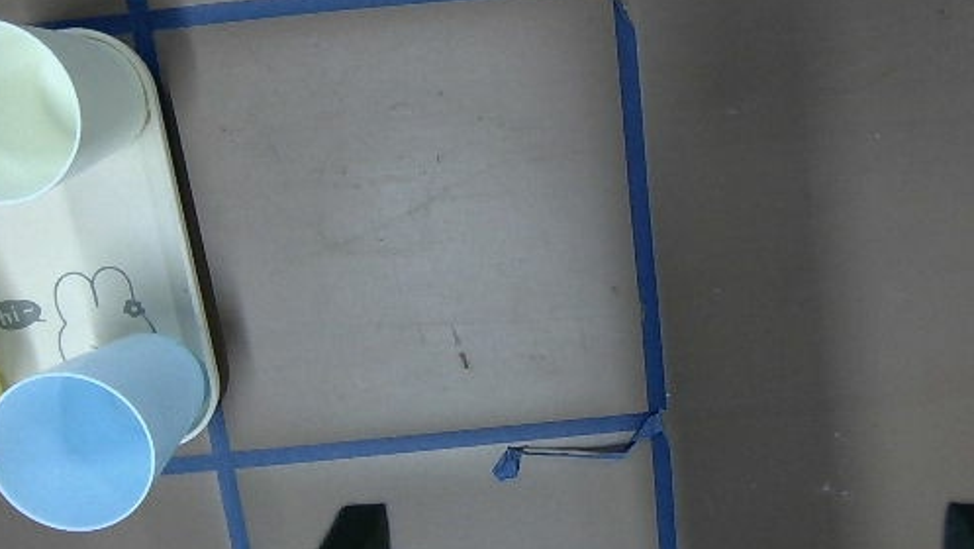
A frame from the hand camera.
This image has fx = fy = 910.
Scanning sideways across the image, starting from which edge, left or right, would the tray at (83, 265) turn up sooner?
left
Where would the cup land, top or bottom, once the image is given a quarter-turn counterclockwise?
bottom
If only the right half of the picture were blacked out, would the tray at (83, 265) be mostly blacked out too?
no
